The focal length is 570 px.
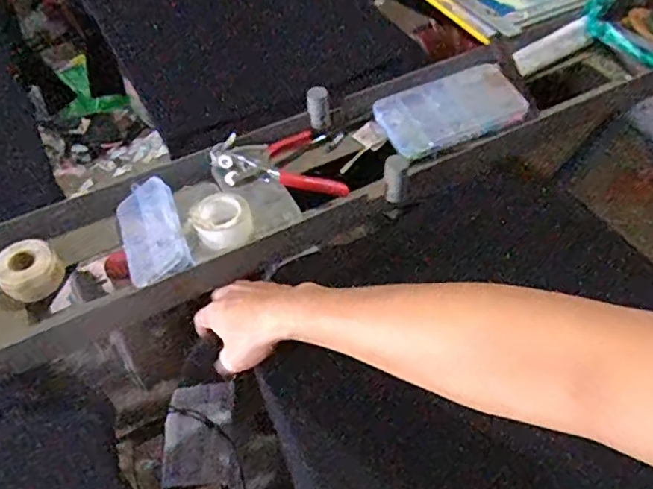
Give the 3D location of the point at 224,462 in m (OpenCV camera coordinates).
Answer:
(-0.201, 0.430, 1.124)

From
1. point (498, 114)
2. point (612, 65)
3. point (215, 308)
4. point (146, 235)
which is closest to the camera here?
point (215, 308)

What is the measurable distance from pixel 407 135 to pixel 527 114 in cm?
16.1

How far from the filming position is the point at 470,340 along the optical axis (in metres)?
0.370

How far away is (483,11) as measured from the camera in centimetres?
86.8

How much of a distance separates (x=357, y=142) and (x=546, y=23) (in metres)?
0.359

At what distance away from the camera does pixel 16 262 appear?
0.610 meters

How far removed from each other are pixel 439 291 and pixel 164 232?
1.080 ft

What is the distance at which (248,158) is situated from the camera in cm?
66.8

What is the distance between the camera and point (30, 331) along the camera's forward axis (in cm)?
62.2

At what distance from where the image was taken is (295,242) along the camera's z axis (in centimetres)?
64.5

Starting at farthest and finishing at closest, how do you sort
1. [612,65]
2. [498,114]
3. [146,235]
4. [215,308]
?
[612,65] → [498,114] → [146,235] → [215,308]

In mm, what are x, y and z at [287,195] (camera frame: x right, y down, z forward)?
(-44, -56, 651)

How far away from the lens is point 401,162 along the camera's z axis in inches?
24.49

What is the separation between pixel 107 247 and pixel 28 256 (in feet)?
0.262

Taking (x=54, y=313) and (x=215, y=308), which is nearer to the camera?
(x=215, y=308)

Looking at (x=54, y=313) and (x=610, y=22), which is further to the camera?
(x=610, y=22)

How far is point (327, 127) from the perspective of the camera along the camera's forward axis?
28.70 inches

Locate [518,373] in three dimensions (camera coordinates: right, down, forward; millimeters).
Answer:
(117, 79, 348)

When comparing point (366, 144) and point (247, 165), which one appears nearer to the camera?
point (247, 165)

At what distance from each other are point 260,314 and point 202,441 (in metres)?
0.751

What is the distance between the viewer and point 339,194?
2.166ft

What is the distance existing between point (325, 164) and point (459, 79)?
0.206 meters
